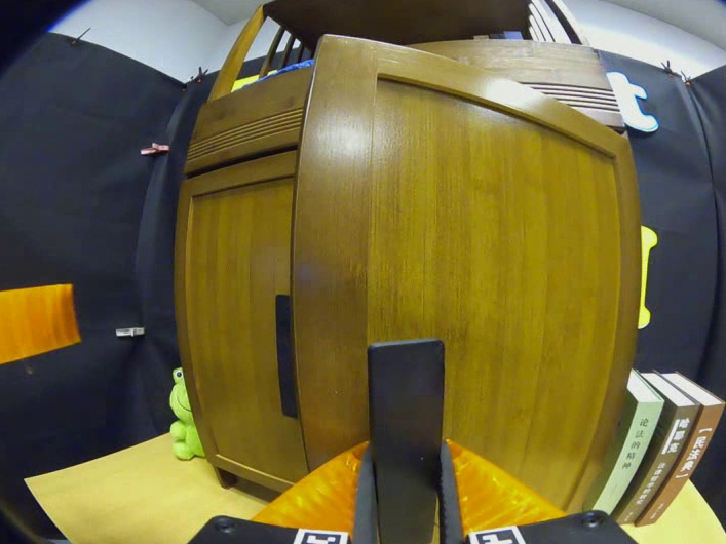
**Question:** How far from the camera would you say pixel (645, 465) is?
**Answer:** 24.9 cm.

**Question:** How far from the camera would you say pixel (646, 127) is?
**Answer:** 60.7 cm.

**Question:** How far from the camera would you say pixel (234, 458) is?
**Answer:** 41.1 cm.

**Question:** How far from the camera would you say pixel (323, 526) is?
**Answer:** 6.8 cm.

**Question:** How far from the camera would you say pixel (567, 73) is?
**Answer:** 23.6 cm.

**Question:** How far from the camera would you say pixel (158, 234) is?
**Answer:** 90.2 cm.

